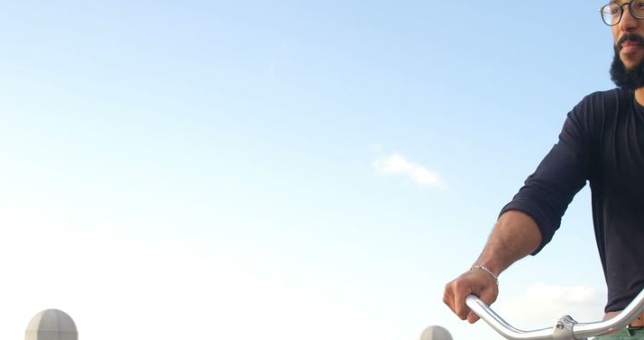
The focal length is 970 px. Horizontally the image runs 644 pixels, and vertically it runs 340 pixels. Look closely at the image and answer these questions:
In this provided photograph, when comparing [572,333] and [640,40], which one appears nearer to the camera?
[572,333]

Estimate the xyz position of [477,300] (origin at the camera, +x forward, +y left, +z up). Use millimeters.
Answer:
(1653, -269, -226)

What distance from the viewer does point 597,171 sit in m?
2.23

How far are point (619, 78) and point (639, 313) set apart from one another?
811 mm

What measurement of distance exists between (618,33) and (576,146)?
11.8 inches

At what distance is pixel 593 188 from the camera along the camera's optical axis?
225 centimetres

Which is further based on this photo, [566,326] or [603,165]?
[603,165]

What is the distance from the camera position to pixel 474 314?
1.70m

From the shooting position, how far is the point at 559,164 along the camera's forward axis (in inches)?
85.9

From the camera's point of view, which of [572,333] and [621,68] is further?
[621,68]

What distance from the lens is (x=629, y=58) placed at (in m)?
2.03

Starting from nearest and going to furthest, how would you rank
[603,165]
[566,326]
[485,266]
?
[566,326] → [485,266] → [603,165]

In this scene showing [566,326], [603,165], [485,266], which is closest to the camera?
[566,326]

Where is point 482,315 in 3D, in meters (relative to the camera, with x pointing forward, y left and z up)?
(1.62, -0.27, -0.25)

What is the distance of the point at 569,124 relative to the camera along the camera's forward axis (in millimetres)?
2292

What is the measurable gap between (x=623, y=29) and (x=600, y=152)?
0.32m

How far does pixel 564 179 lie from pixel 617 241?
18 centimetres

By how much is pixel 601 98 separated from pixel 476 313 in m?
0.85

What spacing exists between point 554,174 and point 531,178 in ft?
0.17

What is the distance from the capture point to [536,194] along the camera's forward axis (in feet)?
6.86

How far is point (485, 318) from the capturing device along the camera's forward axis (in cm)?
160

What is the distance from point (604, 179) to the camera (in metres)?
2.21

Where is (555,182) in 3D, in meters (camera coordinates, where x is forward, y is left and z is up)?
(2.14, -0.52, -0.03)
